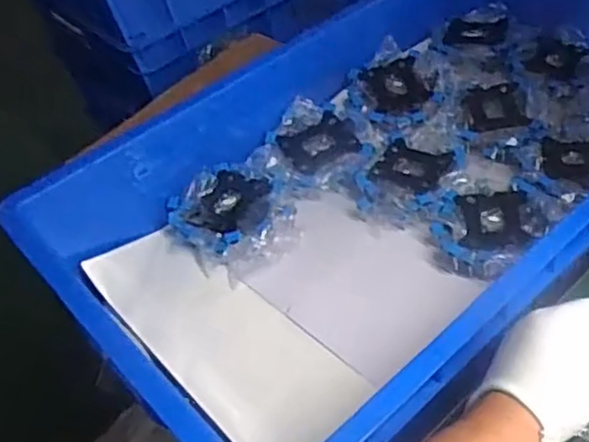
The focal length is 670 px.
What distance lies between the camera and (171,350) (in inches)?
24.57

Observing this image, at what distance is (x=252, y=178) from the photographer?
71.9 centimetres

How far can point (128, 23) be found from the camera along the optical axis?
3.307 feet

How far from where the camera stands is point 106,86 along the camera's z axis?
129.3cm

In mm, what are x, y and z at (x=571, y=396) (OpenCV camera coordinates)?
(164, 104, 373)

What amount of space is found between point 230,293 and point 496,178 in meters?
0.283

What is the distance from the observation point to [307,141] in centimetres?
74.9

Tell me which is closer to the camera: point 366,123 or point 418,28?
point 366,123

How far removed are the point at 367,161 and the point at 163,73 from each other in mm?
460

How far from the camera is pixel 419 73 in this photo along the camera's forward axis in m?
0.767

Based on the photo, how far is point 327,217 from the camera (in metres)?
0.694

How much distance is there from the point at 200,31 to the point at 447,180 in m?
0.558

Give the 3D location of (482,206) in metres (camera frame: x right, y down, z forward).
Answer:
(0.182, -0.015, 0.628)

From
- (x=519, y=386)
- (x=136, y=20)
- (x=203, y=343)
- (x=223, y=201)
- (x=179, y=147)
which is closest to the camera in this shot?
(x=519, y=386)

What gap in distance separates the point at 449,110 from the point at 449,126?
0.084ft

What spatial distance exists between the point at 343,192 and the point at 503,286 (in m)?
0.262

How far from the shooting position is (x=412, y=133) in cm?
72.3

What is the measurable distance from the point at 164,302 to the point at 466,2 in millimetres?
532

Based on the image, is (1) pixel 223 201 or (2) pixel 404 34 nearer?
(1) pixel 223 201

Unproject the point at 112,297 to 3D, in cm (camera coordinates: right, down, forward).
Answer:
(-17.3, 7.6, 69.6)

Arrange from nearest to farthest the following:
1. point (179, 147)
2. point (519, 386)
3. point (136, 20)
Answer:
point (519, 386)
point (179, 147)
point (136, 20)

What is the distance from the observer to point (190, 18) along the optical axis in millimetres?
1054

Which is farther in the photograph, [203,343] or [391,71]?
[391,71]
